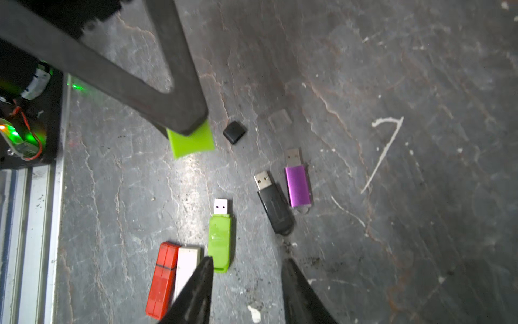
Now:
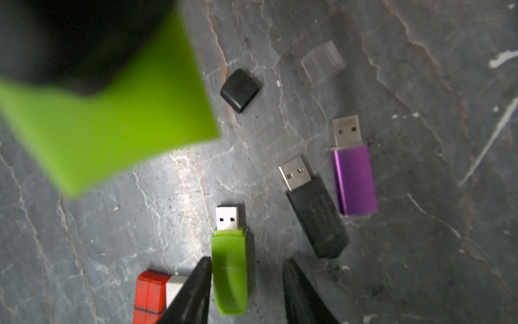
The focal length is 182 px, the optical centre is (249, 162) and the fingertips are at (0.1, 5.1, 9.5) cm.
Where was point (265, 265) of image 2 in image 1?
[243, 240]
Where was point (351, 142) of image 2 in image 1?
[294, 162]
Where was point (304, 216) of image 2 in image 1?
[266, 205]
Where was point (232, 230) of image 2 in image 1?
[223, 214]
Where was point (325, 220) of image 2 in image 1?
[279, 208]
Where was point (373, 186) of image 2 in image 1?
[307, 188]
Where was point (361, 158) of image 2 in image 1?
[300, 172]
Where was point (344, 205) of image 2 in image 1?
[291, 200]
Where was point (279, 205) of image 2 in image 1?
[254, 201]
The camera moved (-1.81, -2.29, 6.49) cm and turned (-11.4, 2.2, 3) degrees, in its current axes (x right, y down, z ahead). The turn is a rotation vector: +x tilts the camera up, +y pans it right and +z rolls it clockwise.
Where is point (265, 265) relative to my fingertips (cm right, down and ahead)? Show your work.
Match in image 1: (243, 240)
Lens distortion: small
With the camera's turn undone = (243, 240) rotated by (11.4, -2.2, -3) degrees = (239, 200)
Parallax in y = 200 - 265 = -65 px
Pixels from centre = 200 - 162 = 38 px
Depth = (focal length * move down - pixels from centre * move ahead) / parallax = (182 * (-2.29) - 38 * 6.49) / (-65) = (-416.78 - 246.62) / (-65) = -663.4 / (-65) = 10.2 cm
Right of the camera ~ 0.9 cm
Down from the camera ~ 5.4 cm
From the fingertips = (right, down, depth) - fingertips = (0.9, 5.4, 10.2) - (0.1, 5.1, 9.5) = (0.8, 0.3, 0.7) cm
Between the fingers? yes
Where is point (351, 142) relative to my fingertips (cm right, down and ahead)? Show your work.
Match in image 1: (294, 162)
Lens distortion: small
With the camera's turn undone = (294, 162) rotated by (11.4, -2.2, -3) degrees = (286, 123)
Parallax in x = 286 - 351 = -65 px
Pixels from centre = 286 - 249 = 37 px
Depth = (focal length * move right - pixels from centre * move ahead) / parallax = (182 * (-1.81) - 37 * 6.49) / (-65) = (-329.42 - 240.13) / (-65) = -569.55 / (-65) = 8.8 cm
Right of the camera = (x - centre x) * depth / focal length = (351 - 249) * 8.8 / 182 = 4.9 cm
Down from the camera = (y - centre y) * depth / focal length = (142 - 162) * 8.8 / 182 = -1.0 cm
From the fingertips = (right, down, depth) - fingertips = (4.9, -1.0, 8.8) - (0.1, 5.1, 9.5) = (4.8, -6.1, -0.7) cm
Between the fingers? no
